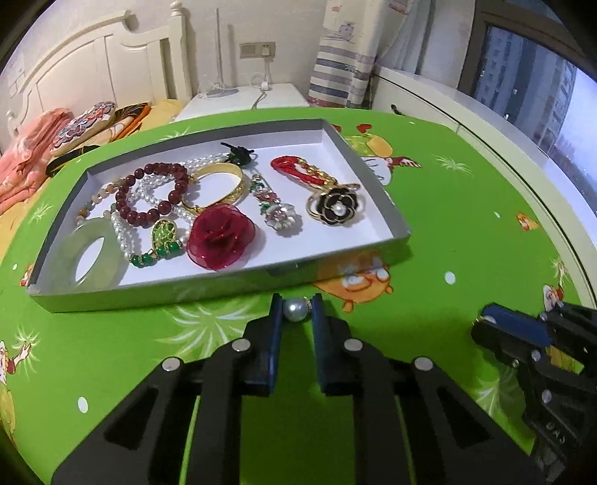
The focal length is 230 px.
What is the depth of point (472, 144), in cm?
32.1
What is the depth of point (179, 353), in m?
0.108
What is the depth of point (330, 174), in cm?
20.6
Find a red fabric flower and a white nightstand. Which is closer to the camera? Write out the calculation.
Red fabric flower: at (222, 231), depth ~ 13.5 cm
White nightstand: at (283, 95), depth ~ 83.2 cm
Comparison: 13.5 < 83.2
Closer to the camera: red fabric flower
